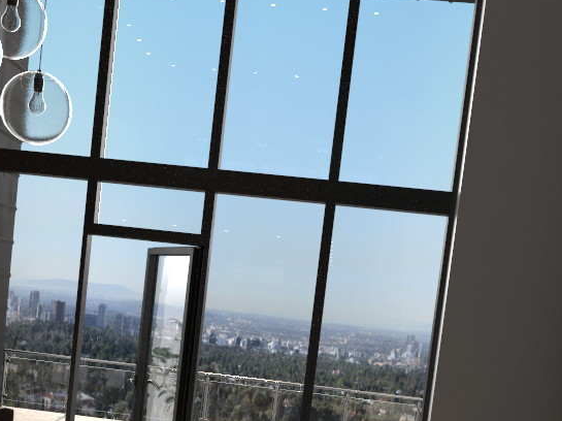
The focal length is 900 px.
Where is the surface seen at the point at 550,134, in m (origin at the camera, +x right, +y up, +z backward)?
(1.78, 0.48, -6.30)

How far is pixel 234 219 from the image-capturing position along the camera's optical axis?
6620 mm

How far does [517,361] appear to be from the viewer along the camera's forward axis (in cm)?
613

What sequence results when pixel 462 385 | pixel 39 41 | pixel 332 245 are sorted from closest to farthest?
pixel 39 41 → pixel 462 385 → pixel 332 245

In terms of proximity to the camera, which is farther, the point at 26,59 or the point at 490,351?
the point at 26,59

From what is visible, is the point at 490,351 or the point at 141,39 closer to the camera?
the point at 490,351

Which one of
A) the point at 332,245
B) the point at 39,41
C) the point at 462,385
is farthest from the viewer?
the point at 332,245

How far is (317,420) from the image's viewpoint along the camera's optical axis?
252 inches

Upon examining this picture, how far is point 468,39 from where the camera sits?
6.68 meters

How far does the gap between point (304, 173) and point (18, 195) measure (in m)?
2.11

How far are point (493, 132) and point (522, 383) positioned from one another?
169cm

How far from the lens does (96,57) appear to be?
682 centimetres

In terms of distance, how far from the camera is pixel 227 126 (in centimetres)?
671

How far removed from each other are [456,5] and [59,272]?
133 inches

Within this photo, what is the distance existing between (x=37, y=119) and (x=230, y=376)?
378cm

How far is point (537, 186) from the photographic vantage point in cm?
627

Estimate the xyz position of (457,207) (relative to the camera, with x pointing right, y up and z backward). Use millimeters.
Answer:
(1193, 6, -6326)

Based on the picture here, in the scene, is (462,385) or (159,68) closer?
(462,385)

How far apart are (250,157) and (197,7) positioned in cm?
112

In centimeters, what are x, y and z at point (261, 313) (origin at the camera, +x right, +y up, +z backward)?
(-14, -73, -653)

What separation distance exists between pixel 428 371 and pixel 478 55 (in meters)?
2.13

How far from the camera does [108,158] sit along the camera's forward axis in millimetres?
6726

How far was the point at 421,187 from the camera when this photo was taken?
6577mm
